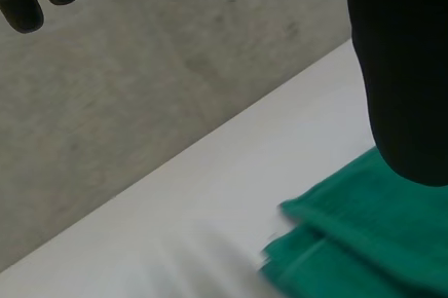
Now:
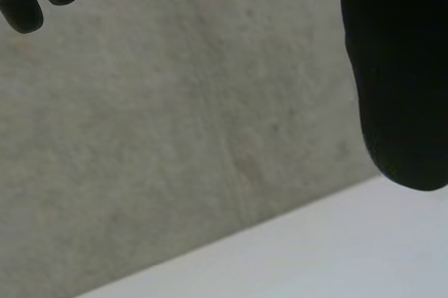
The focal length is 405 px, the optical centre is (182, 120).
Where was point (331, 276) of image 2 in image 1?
[302, 133]
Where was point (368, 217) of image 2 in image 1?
[329, 80]
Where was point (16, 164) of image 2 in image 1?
out of view
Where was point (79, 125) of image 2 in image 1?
[10, 56]
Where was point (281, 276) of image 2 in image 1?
[253, 151]
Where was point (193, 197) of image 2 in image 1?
[151, 108]
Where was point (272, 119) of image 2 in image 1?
[214, 11]
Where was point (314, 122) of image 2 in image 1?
[258, 7]
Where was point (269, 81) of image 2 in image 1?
out of view
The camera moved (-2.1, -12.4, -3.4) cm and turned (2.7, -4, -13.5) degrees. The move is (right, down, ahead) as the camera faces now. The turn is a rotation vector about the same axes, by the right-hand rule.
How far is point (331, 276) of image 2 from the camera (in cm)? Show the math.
Same point in image 1: (302, 133)
Lens distortion: small
Without the rotation = (302, 133) rotated by (-2.7, 4, 13.5) degrees = (325, 184)
Disparity in y = 184 − 276 = -92 px
Pixels from centre = 184 − 120 = 64 px
Depth = (focal length × move down − pixels from centre × move ahead) / disparity = (405 × (-12.4) − 64 × (-3.4)) / (-92) = (-5022 − (-217.6)) / (-92) = -4804.4 / (-92) = 52.2 cm
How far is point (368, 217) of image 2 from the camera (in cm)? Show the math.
Same point in image 1: (329, 80)
Lens distortion: small
Without the rotation = (329, 80) rotated by (-2.7, 4, 13.5) degrees = (365, 138)
Disparity in y = 138 − 217 = -79 px
Pixels from centre = 138 − 120 = 18 px
Depth = (focal length × move down − pixels from centre × move ahead) / disparity = (405 × (-12.4) − 18 × (-3.4)) / (-79) = (-5022 − (-61.2)) / (-79) = -4960.8 / (-79) = 62.8 cm
